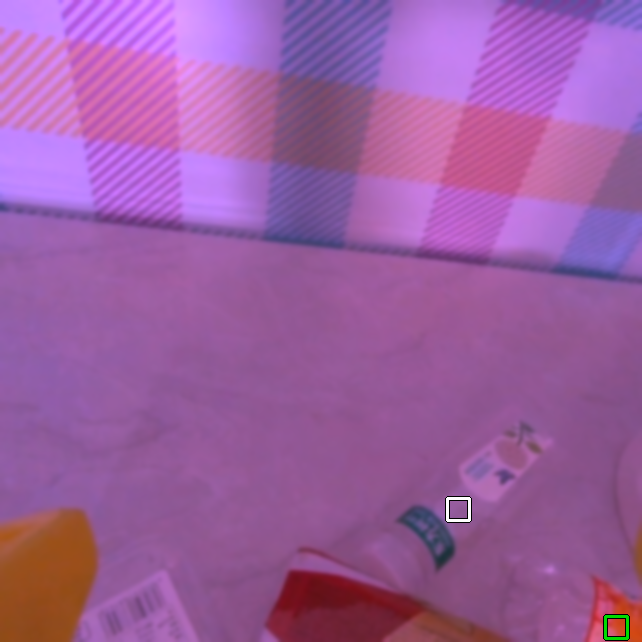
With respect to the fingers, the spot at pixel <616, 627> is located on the right.
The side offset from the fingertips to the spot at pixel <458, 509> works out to 0.06 metres right.
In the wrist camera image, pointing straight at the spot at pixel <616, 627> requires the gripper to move down.
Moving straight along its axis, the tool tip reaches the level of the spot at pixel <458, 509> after 0.19 metres.
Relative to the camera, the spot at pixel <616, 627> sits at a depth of 0.30 metres.
